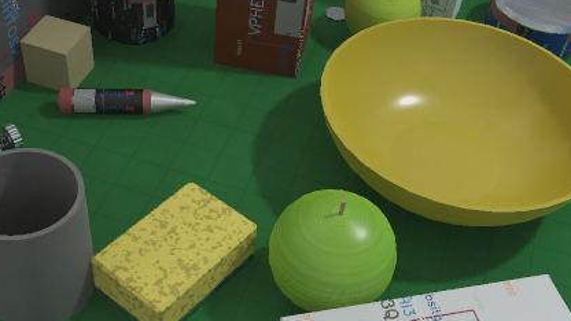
the cube at (58, 54) ↔ the can at (541, 13) distance (cm) ... 38.9
point (58, 43) z-depth (cm) ... 56.7
camera distance difference the cube at (58, 54) vs the sponge at (173, 259) (cm) ... 11.7
point (56, 314)-to-point (483, 159) depth gap (cm) ... 13.3
nearer the camera, the can at (541, 13) or point (334, 247) ... point (334, 247)
